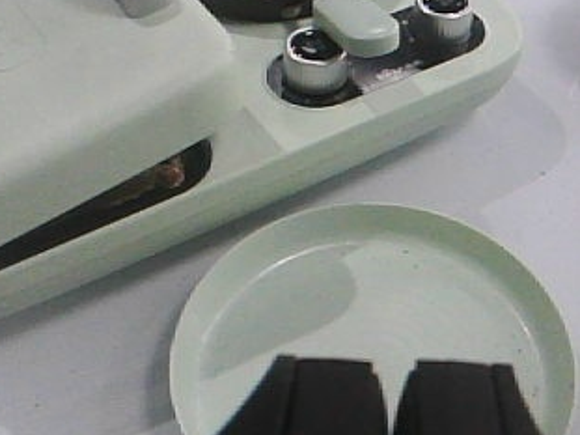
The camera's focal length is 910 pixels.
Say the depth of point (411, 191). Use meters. 0.515
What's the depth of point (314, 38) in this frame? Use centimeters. 47.8
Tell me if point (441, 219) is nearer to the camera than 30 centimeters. No
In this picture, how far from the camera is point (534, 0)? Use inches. 25.1
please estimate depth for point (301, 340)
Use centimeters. 44.4
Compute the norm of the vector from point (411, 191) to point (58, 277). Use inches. 7.8
